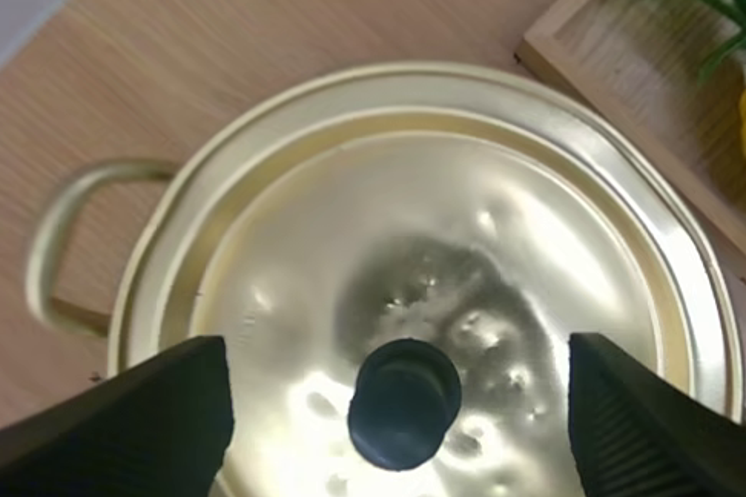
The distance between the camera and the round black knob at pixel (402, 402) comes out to one hundred thirty-six millimetres.
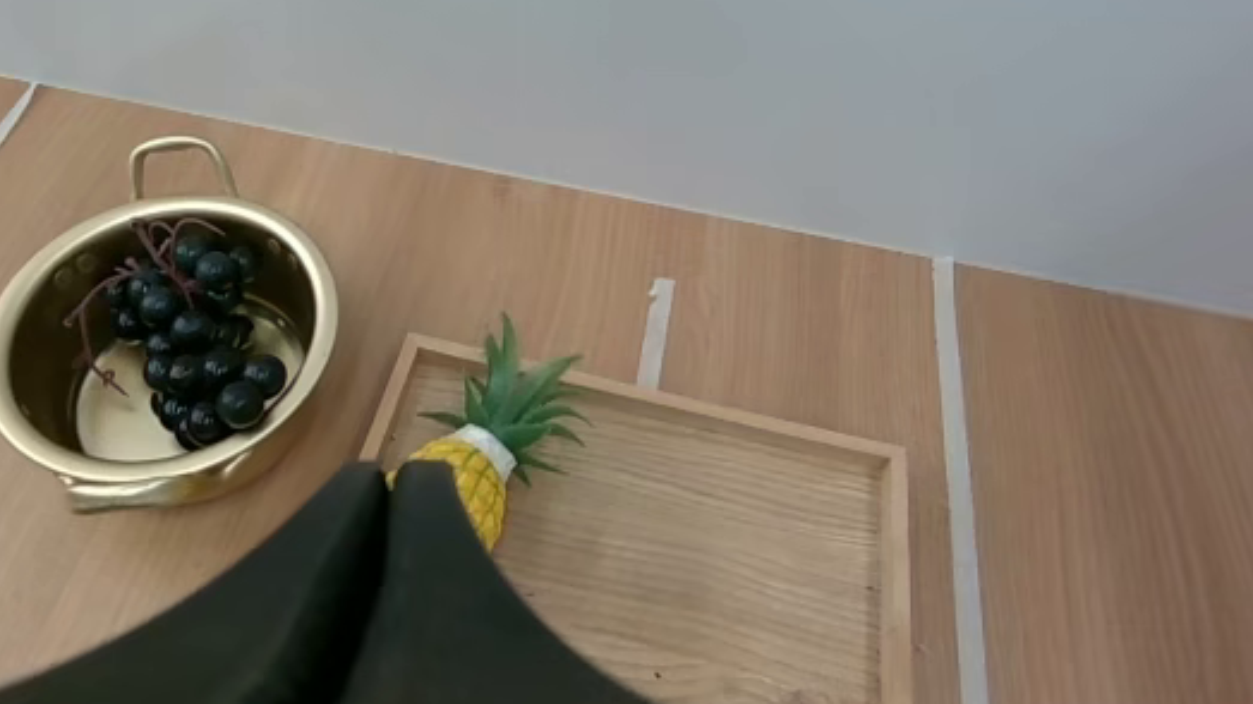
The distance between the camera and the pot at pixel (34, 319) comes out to four hundred sixty-one millimetres.
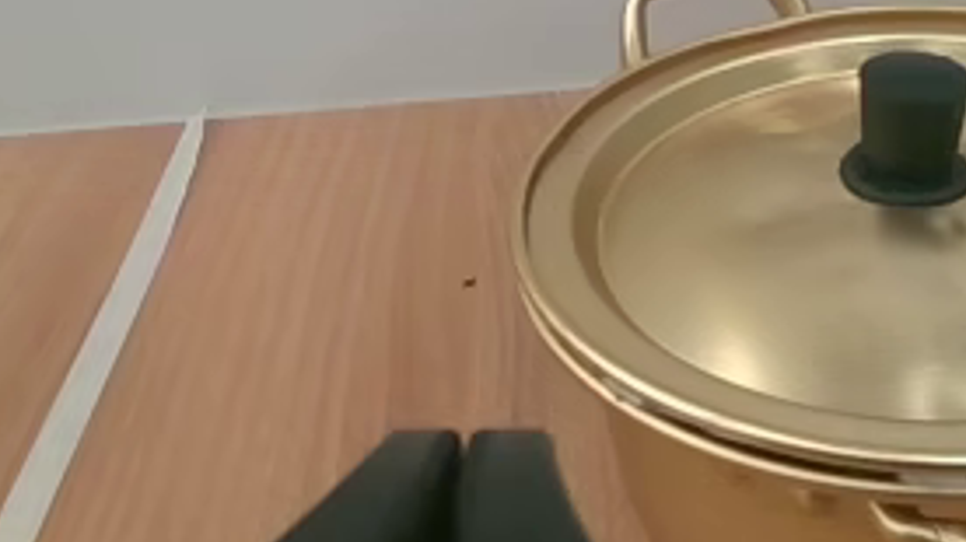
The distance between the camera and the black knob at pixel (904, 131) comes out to two hundred sixty-eight millimetres.
